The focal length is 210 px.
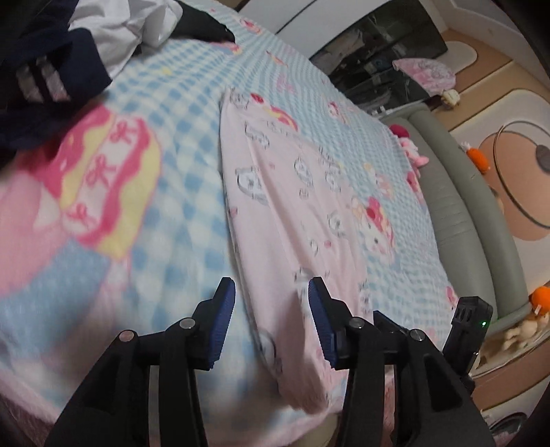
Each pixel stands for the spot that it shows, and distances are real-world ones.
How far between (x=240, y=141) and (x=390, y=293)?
0.333 metres

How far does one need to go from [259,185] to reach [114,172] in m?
0.135

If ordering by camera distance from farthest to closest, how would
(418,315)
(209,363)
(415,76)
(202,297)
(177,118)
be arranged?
(415,76) → (418,315) → (177,118) → (202,297) → (209,363)

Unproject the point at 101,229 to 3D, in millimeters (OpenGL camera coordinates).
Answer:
(-98, -1, -95)

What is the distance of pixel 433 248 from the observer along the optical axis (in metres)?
0.694

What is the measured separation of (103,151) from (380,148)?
1002mm

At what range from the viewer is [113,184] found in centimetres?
10.6

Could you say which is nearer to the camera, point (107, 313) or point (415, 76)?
point (107, 313)

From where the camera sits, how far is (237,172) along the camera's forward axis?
192mm

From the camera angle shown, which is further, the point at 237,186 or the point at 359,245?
the point at 359,245

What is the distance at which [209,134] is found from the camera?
0.189 m

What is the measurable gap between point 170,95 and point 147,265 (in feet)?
0.568

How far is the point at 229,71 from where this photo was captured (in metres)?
0.315

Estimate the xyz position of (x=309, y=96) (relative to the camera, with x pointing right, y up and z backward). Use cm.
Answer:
(13.0, 42.5, -58.1)

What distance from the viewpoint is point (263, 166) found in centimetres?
22.6

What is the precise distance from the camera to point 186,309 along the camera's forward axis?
11.5cm

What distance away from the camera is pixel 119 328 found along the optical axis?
77 millimetres
